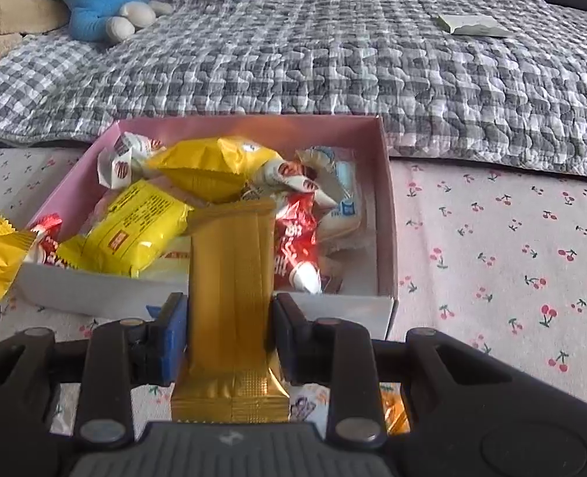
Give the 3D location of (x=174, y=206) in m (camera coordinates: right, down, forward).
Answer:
(-0.082, -0.022, 0.291)

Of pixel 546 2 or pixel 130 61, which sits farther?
pixel 546 2

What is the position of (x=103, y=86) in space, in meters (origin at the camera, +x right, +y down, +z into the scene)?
(-0.222, -0.179, 0.454)

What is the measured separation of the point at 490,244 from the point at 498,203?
53 millimetres

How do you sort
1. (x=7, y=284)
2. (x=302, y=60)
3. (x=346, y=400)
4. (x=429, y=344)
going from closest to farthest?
(x=346, y=400) < (x=429, y=344) < (x=7, y=284) < (x=302, y=60)

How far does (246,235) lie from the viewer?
0.456ft

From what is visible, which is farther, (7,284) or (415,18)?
(415,18)

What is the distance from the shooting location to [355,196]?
311 mm

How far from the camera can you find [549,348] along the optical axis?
9.32 inches

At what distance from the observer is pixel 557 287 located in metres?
0.271

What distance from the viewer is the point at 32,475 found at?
4.2 cm

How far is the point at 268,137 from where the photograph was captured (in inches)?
15.01

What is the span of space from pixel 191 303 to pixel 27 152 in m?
0.445

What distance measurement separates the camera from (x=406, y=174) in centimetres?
37.2

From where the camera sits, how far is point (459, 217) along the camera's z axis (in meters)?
0.329

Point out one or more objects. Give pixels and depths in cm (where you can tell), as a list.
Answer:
- gold bar [230,274]: 13.3 cm
- table [524,274]: 28.2 cm
- pink box [386,215]

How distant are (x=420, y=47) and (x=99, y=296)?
0.378 meters

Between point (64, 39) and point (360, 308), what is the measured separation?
2.316 feet
